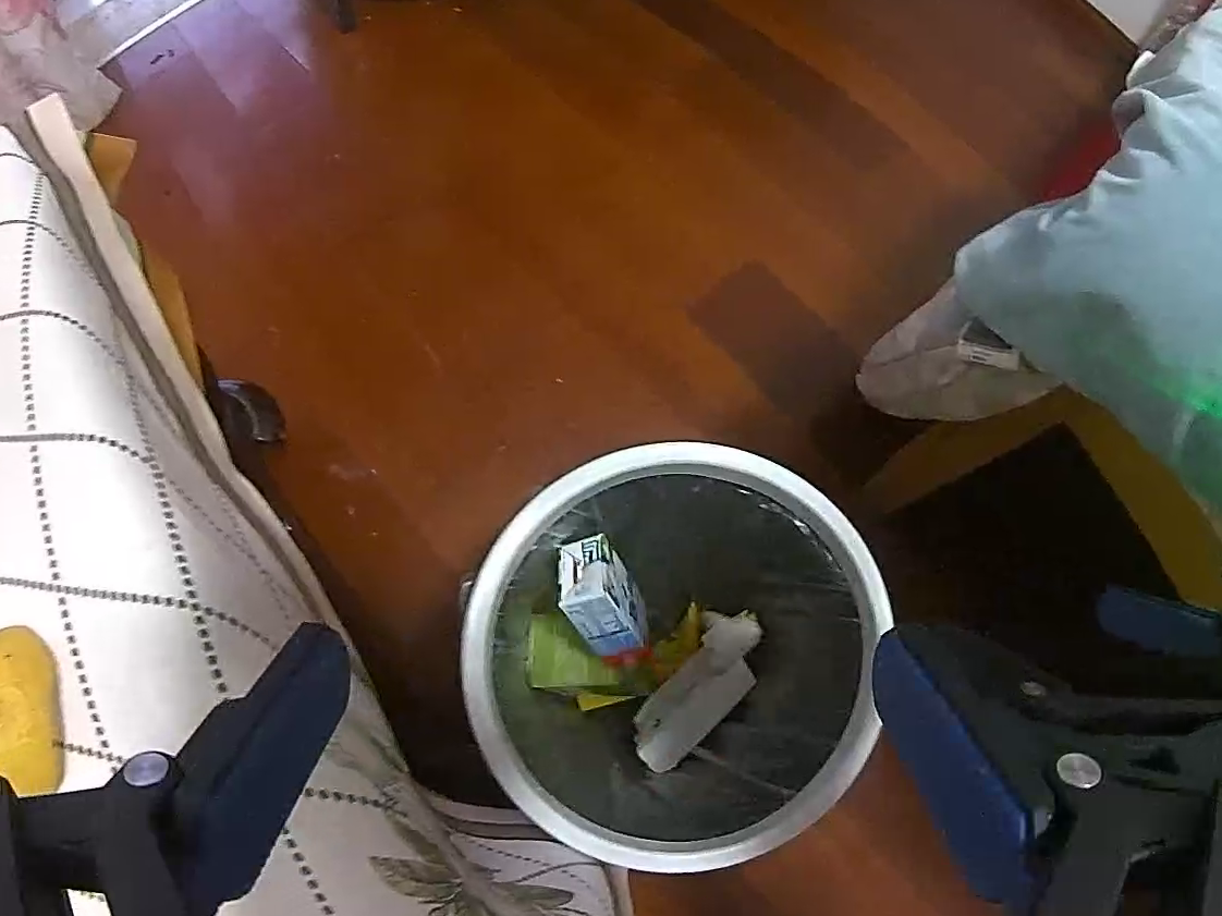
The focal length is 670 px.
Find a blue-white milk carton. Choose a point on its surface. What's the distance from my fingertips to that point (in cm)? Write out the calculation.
Where the fingertips would meet: pixel (606, 611), depth ~ 13.1 cm
Blue-white milk carton: pixel (602, 591), depth ~ 40.4 cm
Forward = object depth - fingertip depth = 40.4 - 13.1 = 27.3 cm
Right of the fingertips ~ -0.3 cm
Down from the fingertips ~ 6.0 cm
Distance = sqrt(forward**2 + right**2 + down**2) = sqrt(27.3**2 + (-0.3)**2 + 6.0**2) = 28.0 cm
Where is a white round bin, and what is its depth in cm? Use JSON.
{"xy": [493, 744], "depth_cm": 32.4}
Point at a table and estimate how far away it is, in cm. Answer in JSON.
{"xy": [90, 526], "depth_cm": 18.3}
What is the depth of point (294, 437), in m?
0.643
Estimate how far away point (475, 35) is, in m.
0.848
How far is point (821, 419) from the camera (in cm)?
70.1
